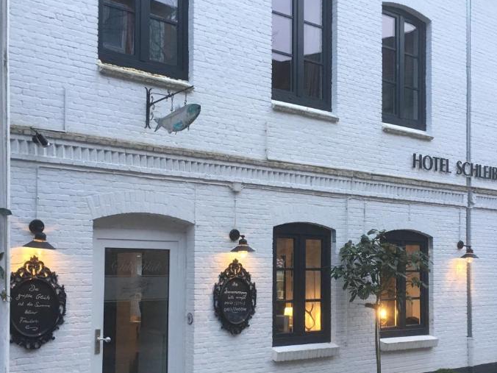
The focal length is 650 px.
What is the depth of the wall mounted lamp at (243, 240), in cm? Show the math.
Endpoints: (231, 250), (255, 250)
True size ≈ 30.4 cm
Size in pixels = 255 - 231 = 24 px
Distance from the camera = focal length * true size / size in pixels = 650 * 30.4 / 24 = 823.3 cm
